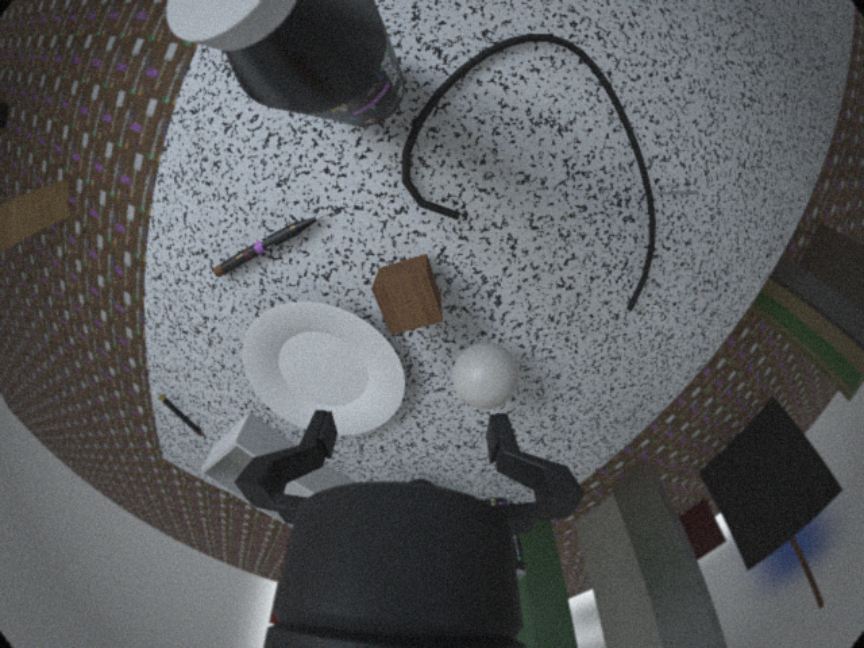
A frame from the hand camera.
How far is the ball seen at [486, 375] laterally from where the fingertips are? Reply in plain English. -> Estimate: 5.0 centimetres to the right.
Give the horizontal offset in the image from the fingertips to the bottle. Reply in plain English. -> 2.6 centimetres to the left, roughly.
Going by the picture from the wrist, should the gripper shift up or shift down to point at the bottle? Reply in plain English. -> Looks like up.
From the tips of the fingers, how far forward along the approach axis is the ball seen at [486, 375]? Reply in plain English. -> 9.0 centimetres along the approach axis.
